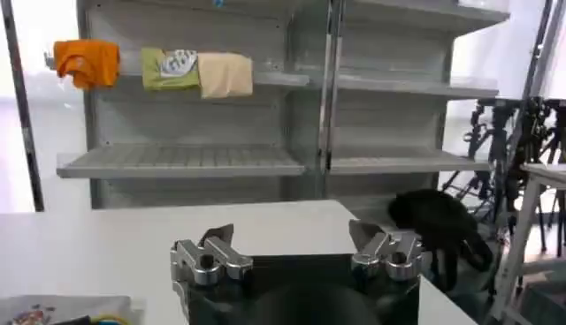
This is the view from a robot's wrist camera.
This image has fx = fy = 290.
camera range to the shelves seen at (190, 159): 122 cm
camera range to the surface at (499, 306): 134 cm
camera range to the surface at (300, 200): 134 cm
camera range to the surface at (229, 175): 114 cm
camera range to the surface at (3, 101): 144 cm
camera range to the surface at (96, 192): 138 cm
